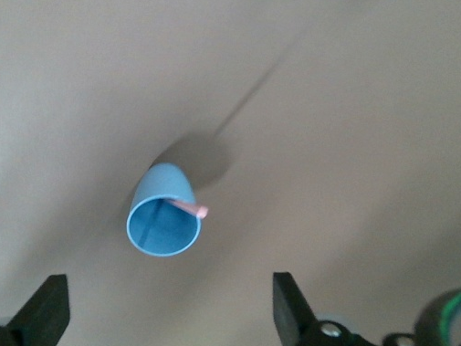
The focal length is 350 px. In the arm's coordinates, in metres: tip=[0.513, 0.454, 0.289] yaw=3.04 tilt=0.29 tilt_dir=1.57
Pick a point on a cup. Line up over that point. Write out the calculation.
Cup: at (164, 224)
Going straight down, the gripper lands at: (175, 104)
Offset right in the image ≈ -0.016 m
Offset up in the image ≈ -0.134 m
Image right, in the arm's axes = (cos(yaw), sin(yaw)) = (cos(3.04), sin(3.04)) = (-0.995, 0.101)
Image up, in the arm's axes = (-sin(yaw), cos(yaw)) = (-0.101, -0.995)
Move = offset right × image right + offset up × image up = -0.016 × (-0.995, 0.101) + (-0.134) × (-0.101, -0.995) = (0.029, 0.132) m
Goal = tip + move = (0.513, 0.454) + (0.029, 0.132) = (0.542, 0.586) m
Length of the move = √(0.029² + 0.132²) = 0.135 m
Lined up before moving (within 0.02 m)? 0.135 ≥ 0.02, so no
